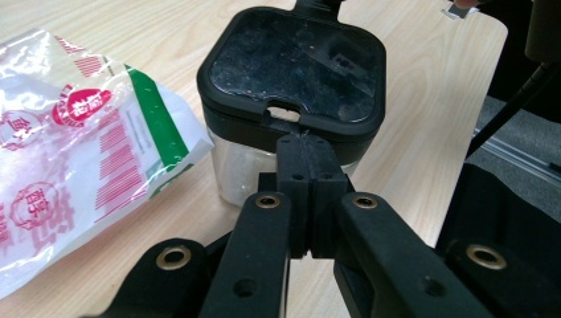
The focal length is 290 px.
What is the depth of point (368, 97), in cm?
11.6
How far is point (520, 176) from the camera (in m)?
1.020
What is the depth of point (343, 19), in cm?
31.4
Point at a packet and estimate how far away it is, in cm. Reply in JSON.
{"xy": [103, 135], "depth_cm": 13.4}
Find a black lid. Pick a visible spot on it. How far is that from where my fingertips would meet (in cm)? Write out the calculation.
Where the fingertips would meet: at (306, 164), depth ~ 11.2 cm
Black lid: at (293, 61), depth ~ 12.2 cm
Ahead = object depth - fingertip depth = 12.2 - 11.2 = 1.0 cm
Right of the fingertips ~ -0.5 cm
Down from the fingertips ~ -4.3 cm
Distance = sqrt(ahead**2 + right**2 + down**2) = sqrt(1.0**2 + (-0.5)**2 + (-4.3)**2) = 4.4 cm
